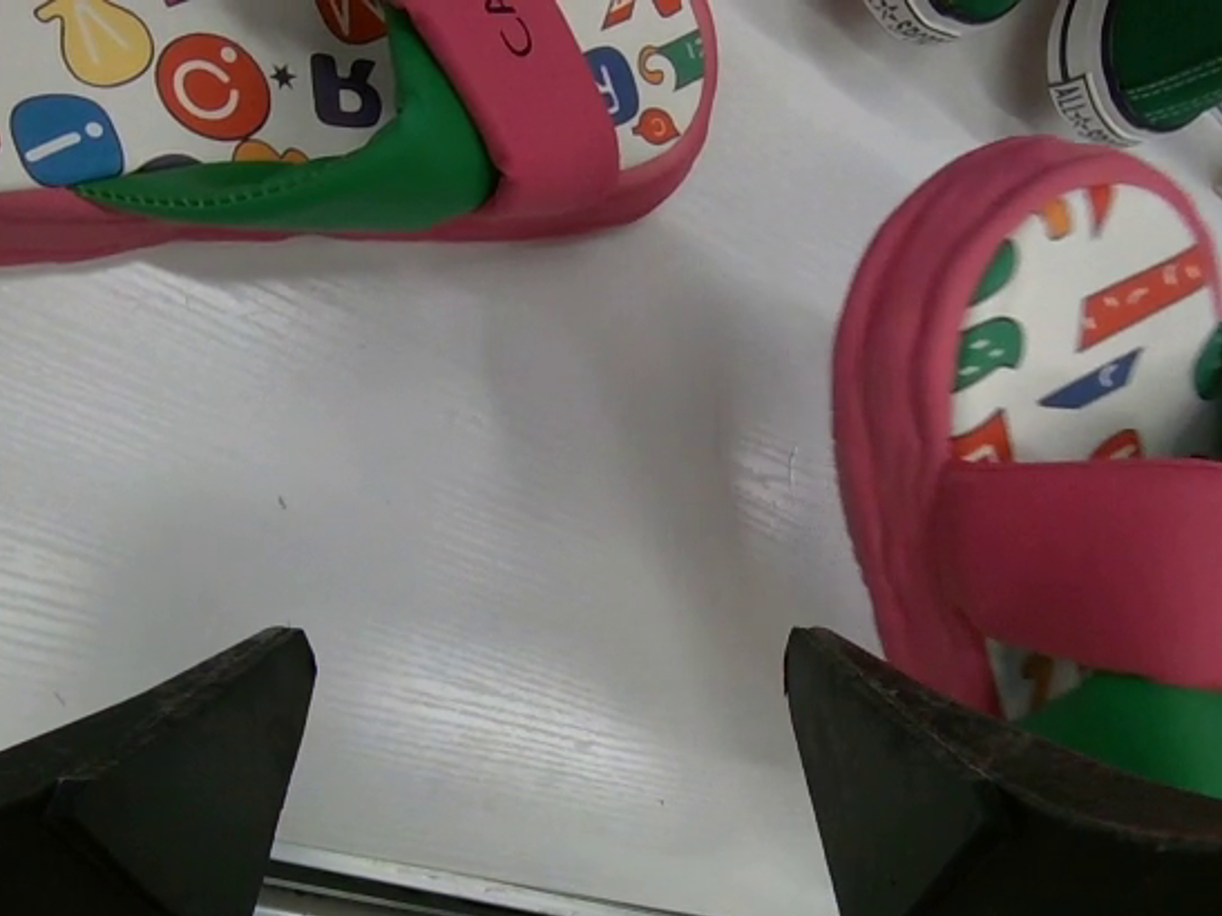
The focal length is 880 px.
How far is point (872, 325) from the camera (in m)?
0.186
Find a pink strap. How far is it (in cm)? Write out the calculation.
Pixel: (1133, 568)
Opposite edges: (1109, 463), (1109, 669)
Size in pixels = 669 - 463 = 206 px
True size ~ 4.0 cm
Distance from the camera = focal length * true size / size in pixels = 880 * 4.0 / 206 = 17.1 cm
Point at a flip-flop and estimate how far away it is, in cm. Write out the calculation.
Pixel: (1033, 313)
Opposite edges: (1038, 140), (1078, 684)
Size in pixels = sqrt((1078 - 1038)**2 + (684 - 140)**2) = 545 px
True size ~ 11.3 cm
Distance from the camera = focal length * true size / size in pixels = 880 * 11.3 / 545 = 18.2 cm
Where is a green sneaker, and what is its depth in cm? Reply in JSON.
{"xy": [1138, 65], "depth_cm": 29.7}
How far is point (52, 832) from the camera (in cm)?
7.8
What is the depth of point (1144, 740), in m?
0.171
